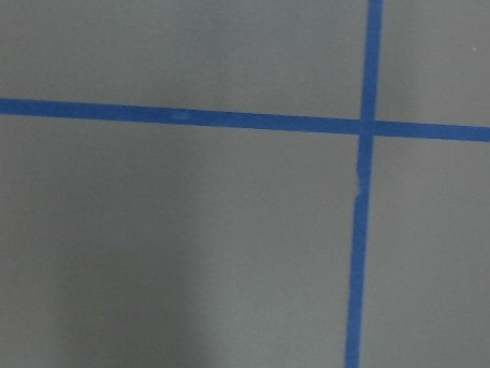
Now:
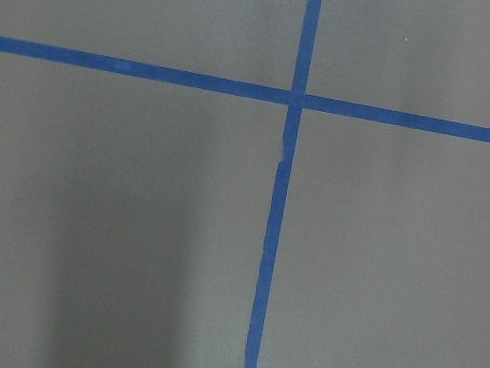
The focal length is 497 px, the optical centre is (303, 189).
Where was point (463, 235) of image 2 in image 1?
out of view
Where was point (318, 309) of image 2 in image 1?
[412, 341]
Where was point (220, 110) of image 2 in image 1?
[288, 148]
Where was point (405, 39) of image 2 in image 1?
[471, 49]
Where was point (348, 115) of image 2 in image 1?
[421, 137]
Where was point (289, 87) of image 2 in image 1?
[359, 117]
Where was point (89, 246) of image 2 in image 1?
[171, 308]
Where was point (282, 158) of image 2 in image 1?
[357, 191]
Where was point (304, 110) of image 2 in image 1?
[374, 136]
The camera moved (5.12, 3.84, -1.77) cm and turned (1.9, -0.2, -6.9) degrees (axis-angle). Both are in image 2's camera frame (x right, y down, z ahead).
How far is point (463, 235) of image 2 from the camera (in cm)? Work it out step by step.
Same point in image 1: out of view, so can't triangulate
Depth: about 36.2 cm
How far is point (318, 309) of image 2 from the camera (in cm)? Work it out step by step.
Same point in image 1: (412, 341)
Lens distortion: small
Without the rotation = (412, 341) rotated by (-1.9, 0.2, 6.9) degrees = (395, 372)
Shift in x = 395 - 318 = 77 px
Pixels from centre = 395 - 303 = 92 px
Depth = (focal length * move right - pixels from centre * move ahead) / shift = (497 * 5.12 - 92 * (-1.77)) / 77 = (2544.64 - (-162.84)) / 77 = 2707.48 / 77 = 35.2 cm
